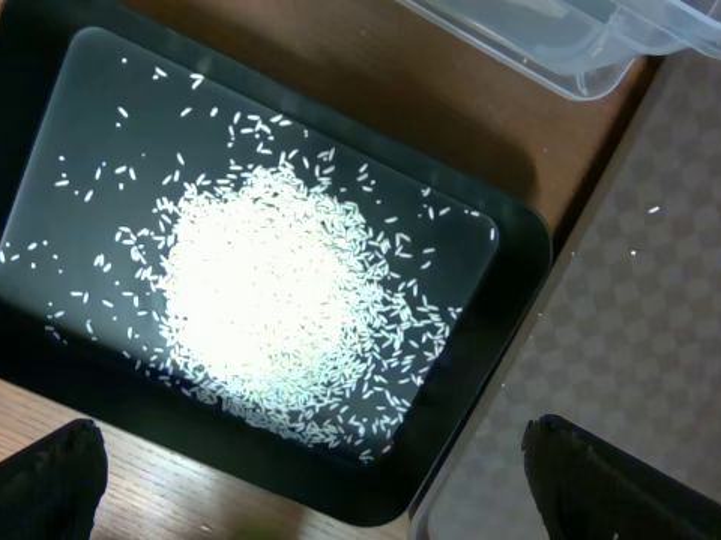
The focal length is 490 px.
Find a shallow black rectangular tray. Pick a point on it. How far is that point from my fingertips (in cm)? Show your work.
Where the fingertips would meet: pixel (307, 443), depth: about 9.5 cm
Shallow black rectangular tray: pixel (359, 494), depth: about 27.8 cm
Ahead = object depth - fingertip depth = 27.8 - 9.5 = 18.3 cm
Right of the fingertips: about 2.8 cm
Down from the fingertips: about 9.4 cm
Straight-line distance = sqrt(ahead^2 + right^2 + down^2) = sqrt(18.3^2 + 2.8^2 + 9.4^2) = 20.8 cm
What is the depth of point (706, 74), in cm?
24.5
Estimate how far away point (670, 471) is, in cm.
29.2
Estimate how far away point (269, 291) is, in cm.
26.8
